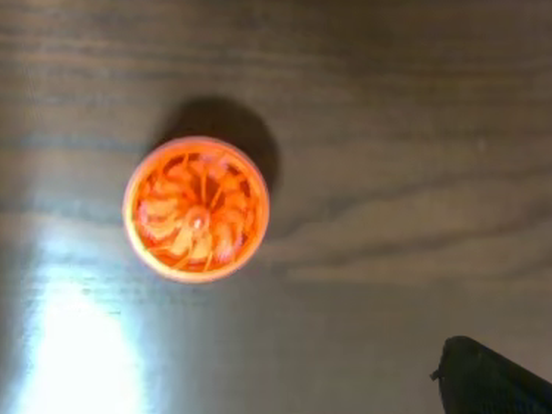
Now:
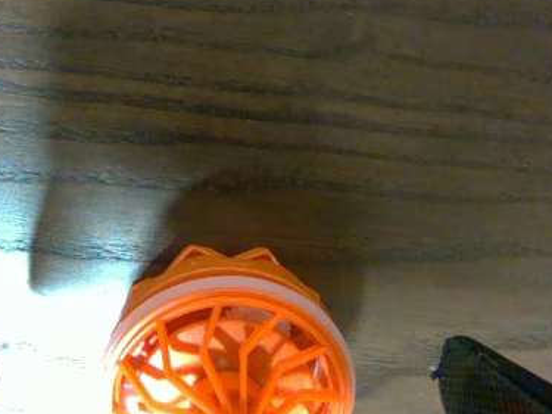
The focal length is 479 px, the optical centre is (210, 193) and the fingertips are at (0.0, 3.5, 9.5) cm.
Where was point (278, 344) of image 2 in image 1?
[223, 176]
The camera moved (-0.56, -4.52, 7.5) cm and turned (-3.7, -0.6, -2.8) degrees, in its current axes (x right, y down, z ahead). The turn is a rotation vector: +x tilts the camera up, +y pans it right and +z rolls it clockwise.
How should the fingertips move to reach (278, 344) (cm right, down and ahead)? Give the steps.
Same point in image 1: (223, 176)
Lens distortion: small
Without the rotation = (223, 176) rotated by (3.7, 0.6, 2.8) degrees = (230, 146)
Parallax in y = 146 - 344 = -198 px
Pixels from centre = 146 - 193 = -47 px
Depth = (focal length * move down - pixels from centre * move ahead) / parallax = (479 * (-4.52) - (-47) * 7.5) / (-198) = (-2165.08 - (-352.5)) / (-198) = -1812.58 / (-198) = 9.2 cm
Right of the camera = (x - centre x) * depth / focal length = (278 - 210) * 9.2 / 479 = 1.3 cm
Down from the camera = (y - centre y) * depth / focal length = (344 - 193) * 9.2 / 479 = 2.9 cm
From the fingertips = (right, down, depth) - fingertips = (1.3, 2.9, 9.2) - (0.0, 3.5, 9.5) = (1.3, -0.6, -0.3) cm
Between the fingers? yes
